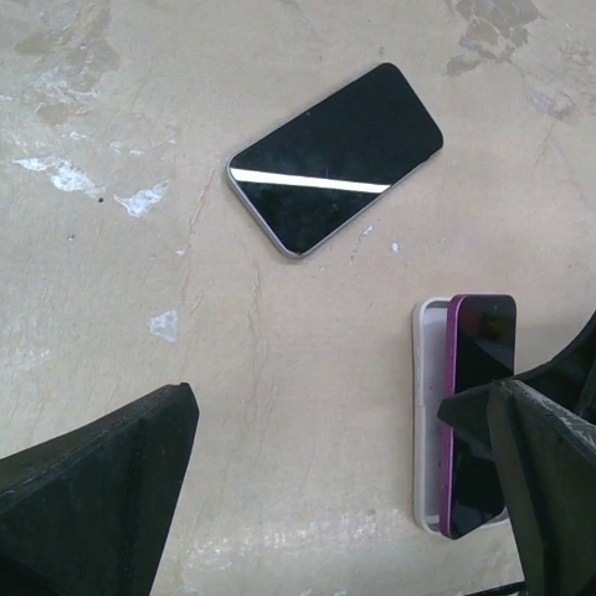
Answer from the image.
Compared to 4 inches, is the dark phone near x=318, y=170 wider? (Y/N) N
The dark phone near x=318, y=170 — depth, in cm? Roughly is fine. 33 centimetres
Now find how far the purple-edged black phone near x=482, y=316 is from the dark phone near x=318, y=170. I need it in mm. 133 millimetres
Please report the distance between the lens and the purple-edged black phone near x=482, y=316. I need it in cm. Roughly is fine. 32 centimetres
